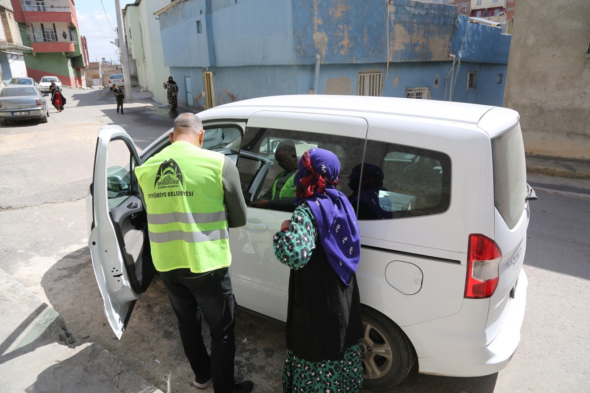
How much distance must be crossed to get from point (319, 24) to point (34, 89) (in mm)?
12555

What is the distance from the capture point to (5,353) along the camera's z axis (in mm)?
2980

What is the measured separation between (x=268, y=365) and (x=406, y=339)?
3.72ft

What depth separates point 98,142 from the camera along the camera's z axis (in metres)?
2.75

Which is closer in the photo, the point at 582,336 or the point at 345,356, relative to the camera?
the point at 345,356

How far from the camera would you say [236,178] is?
7.82 ft

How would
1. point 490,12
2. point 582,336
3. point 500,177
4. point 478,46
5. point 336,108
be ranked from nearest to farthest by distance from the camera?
point 500,177 < point 336,108 < point 582,336 < point 478,46 < point 490,12

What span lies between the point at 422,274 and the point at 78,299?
133 inches

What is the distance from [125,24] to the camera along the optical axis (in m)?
40.3

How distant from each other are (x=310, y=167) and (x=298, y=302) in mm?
787

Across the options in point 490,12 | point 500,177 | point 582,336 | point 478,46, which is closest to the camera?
point 500,177

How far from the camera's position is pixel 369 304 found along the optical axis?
8.24 ft

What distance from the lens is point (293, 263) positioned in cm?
209

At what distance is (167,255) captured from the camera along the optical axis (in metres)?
2.38

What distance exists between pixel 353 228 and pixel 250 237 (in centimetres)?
93

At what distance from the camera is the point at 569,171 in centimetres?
788

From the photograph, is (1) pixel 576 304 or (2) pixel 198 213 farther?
(1) pixel 576 304

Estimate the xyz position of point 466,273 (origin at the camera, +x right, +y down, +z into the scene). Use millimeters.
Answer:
(932, 420, 2186)

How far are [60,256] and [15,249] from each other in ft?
2.33

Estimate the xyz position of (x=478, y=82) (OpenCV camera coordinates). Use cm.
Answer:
(729, -453, 1592)

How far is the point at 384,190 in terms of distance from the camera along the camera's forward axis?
96.1 inches

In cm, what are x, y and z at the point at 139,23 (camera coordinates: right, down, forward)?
(-1289, -1434, 3331)

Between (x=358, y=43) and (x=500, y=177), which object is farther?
(x=358, y=43)
